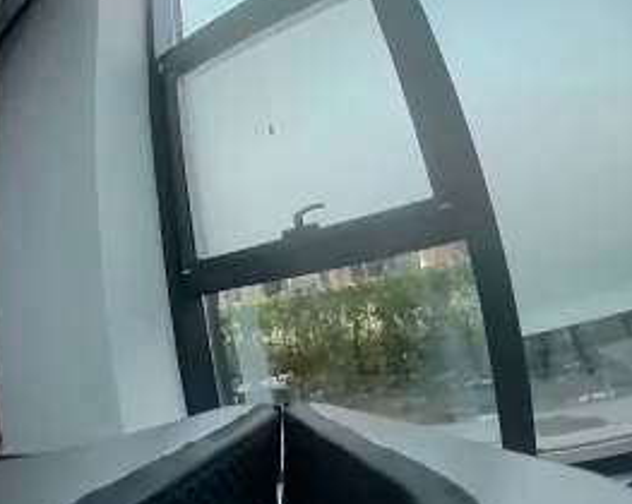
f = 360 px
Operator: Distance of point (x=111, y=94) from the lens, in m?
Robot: 1.017 m, roughly.
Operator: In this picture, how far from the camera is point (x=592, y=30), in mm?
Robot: Looks like 709 mm.
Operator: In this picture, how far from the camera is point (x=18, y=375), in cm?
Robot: Its depth is about 114.3 cm.
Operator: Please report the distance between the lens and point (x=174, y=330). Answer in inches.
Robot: Close to 43.1 in.
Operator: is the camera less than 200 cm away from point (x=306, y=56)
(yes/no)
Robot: yes
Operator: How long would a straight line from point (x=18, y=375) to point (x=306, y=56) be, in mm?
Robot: Roughly 1601 mm in a straight line.
